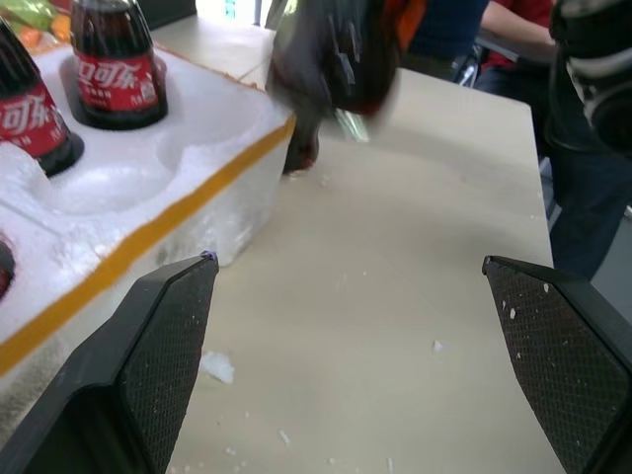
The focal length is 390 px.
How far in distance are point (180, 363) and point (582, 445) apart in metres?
0.073

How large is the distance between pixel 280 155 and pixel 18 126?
0.482 ft

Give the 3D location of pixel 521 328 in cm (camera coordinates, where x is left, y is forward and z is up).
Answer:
(-4.5, 8.5, -2.0)

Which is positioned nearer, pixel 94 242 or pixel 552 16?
pixel 94 242

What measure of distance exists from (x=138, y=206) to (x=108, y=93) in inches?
4.52

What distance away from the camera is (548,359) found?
75 millimetres

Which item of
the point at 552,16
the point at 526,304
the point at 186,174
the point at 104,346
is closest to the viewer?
the point at 104,346

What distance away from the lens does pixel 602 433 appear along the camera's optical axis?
0.061m

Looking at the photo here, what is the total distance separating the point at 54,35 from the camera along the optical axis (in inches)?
15.65

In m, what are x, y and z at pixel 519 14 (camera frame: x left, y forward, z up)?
(-0.513, 0.975, 0.568)

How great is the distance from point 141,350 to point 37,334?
109 millimetres

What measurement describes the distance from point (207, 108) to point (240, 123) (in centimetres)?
3.1

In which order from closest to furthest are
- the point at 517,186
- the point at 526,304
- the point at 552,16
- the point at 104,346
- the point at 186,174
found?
the point at 104,346
the point at 526,304
the point at 186,174
the point at 552,16
the point at 517,186

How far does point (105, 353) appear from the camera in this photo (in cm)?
5.9

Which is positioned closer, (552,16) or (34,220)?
(34,220)

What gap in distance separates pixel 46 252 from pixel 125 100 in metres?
0.134

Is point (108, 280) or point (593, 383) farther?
point (108, 280)

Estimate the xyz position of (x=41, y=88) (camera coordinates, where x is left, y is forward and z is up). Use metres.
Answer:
(0.144, 0.202, 0.079)

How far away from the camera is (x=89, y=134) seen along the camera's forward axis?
9.74 inches

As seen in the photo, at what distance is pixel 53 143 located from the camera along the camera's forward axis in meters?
0.213

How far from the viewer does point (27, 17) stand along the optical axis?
0.384 meters

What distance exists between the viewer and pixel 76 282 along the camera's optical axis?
0.480ft

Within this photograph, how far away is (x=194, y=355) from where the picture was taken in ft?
0.272
